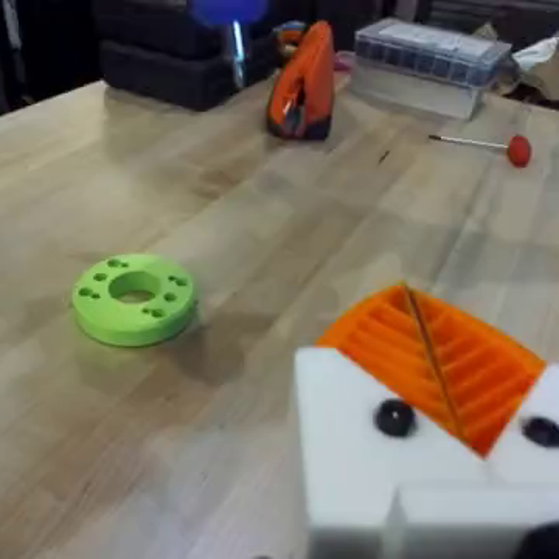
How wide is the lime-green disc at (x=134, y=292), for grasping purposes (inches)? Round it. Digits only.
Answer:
3
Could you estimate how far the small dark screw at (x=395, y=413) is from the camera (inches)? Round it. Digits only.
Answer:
4
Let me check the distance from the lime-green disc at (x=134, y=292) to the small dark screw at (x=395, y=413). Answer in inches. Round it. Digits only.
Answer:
14
